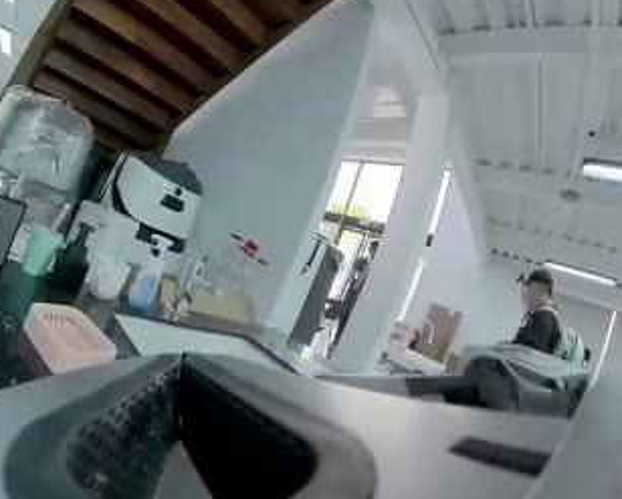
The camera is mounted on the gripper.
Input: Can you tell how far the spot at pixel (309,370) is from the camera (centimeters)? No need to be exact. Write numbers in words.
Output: eighty-two centimetres
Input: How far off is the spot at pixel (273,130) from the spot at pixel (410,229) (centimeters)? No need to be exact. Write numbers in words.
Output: one hundred nine centimetres
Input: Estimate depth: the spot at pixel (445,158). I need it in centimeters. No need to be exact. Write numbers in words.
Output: two hundred twenty-four centimetres
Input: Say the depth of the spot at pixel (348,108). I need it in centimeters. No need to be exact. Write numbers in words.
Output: one hundred fifty-three centimetres
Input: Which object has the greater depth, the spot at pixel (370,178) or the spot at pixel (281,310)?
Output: the spot at pixel (370,178)
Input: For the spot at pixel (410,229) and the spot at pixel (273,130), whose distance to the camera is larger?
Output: the spot at pixel (410,229)
